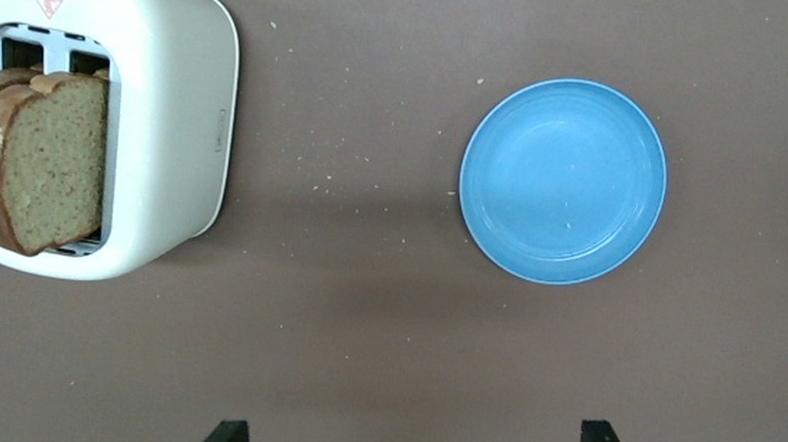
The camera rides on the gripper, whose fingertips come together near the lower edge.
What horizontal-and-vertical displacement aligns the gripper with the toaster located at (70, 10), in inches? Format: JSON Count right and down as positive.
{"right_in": -9.2, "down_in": -7.0}
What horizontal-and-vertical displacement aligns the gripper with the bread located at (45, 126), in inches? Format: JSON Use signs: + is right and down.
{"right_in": -9.1, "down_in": -4.0}
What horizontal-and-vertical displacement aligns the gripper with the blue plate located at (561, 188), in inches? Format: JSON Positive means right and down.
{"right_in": 4.6, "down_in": -2.3}
